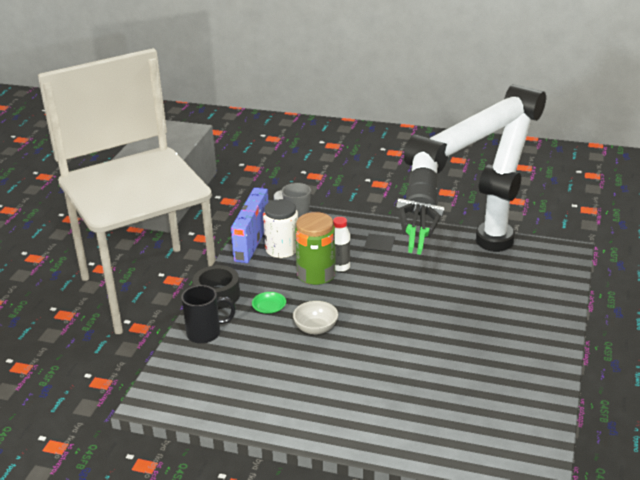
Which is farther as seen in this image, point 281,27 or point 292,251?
point 281,27

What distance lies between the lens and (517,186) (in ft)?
7.237

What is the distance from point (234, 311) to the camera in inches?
79.52

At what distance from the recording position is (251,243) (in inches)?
89.08

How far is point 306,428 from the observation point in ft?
5.890

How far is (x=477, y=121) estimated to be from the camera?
83.59 inches

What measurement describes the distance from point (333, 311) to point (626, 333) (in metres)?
1.659

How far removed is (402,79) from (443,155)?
2564mm

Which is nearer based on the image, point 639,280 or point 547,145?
point 639,280

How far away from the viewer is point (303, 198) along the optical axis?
2311 millimetres

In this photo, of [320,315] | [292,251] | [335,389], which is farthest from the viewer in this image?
[292,251]

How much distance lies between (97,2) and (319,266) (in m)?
3.156

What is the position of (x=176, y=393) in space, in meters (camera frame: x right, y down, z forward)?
(-0.284, 0.304, 1.884)

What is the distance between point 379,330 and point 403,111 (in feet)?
9.138

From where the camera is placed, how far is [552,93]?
4.422 m

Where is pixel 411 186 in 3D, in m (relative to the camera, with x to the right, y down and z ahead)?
(0.193, -0.113, 2.010)

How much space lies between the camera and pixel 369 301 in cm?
211.9

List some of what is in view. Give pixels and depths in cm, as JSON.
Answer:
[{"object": "box", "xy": [249, 226], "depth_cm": 223.1}]
